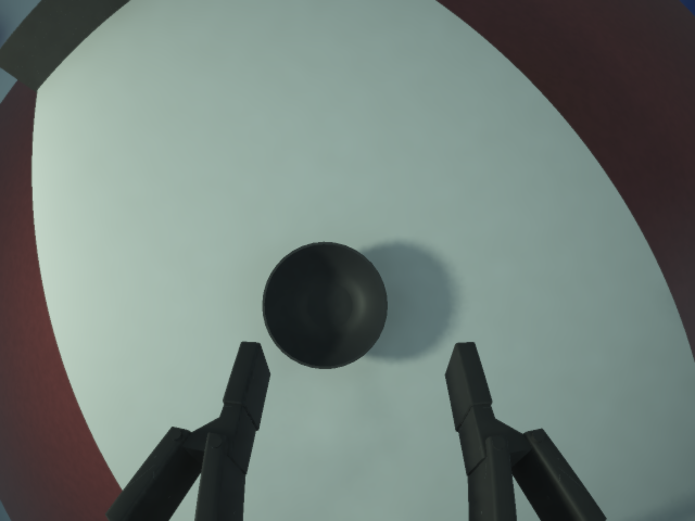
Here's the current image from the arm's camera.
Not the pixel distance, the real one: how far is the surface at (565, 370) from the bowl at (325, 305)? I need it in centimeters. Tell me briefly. Just about 32.7 centimeters.
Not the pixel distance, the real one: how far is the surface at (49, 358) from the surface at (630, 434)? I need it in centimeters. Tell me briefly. Just about 249.7 centimeters.
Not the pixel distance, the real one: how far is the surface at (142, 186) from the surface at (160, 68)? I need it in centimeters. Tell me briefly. Just about 27.7 centimeters.
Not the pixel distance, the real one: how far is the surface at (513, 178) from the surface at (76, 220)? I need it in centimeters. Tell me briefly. Just about 75.6 centimeters.
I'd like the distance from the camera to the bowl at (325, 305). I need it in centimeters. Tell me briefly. Close to 38.5 centimeters.
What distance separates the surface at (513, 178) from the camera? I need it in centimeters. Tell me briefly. Somewhere near 38.5 centimeters.
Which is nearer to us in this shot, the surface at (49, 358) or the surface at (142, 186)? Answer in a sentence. The surface at (142, 186) is closer.
